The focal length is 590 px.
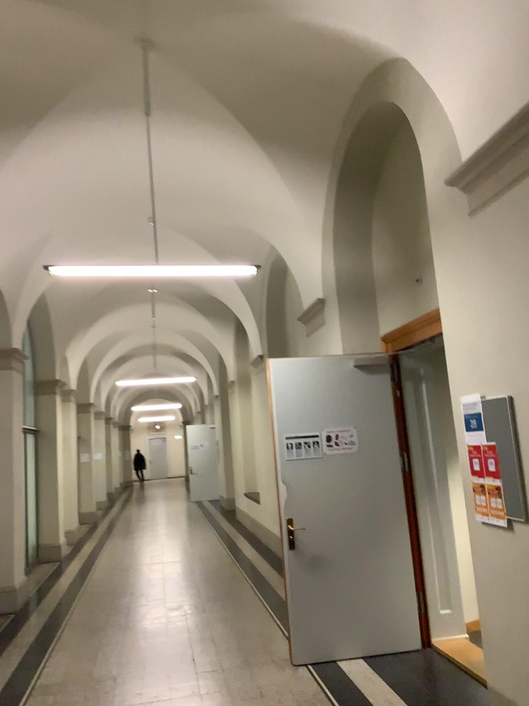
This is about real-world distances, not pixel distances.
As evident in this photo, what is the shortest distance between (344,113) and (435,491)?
3.22m

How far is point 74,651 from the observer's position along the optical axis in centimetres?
470

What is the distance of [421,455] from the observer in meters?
4.87

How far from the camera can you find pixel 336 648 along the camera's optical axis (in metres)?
4.46

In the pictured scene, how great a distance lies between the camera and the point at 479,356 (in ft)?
9.99

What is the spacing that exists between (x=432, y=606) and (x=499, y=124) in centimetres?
368

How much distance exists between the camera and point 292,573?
4.51m

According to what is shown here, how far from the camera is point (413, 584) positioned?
4.62m

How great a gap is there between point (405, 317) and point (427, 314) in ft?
1.47

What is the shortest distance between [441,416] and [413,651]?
5.98 ft

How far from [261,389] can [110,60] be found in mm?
2869

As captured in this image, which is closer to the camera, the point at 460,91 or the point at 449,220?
the point at 460,91

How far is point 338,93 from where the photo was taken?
4.69 metres

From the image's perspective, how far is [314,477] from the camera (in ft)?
15.3

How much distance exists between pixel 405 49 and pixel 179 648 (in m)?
4.57

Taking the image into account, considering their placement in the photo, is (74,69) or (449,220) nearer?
(449,220)

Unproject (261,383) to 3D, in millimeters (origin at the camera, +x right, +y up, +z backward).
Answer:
(-13, -315, -4867)

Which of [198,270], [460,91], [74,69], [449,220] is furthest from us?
[74,69]

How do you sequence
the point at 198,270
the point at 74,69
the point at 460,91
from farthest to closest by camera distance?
the point at 74,69
the point at 198,270
the point at 460,91

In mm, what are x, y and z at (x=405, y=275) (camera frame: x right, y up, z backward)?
(1126, 552, -4656)

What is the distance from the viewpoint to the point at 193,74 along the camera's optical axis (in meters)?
4.86

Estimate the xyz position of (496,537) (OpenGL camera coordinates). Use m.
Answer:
(1.19, -0.99, -3.01)
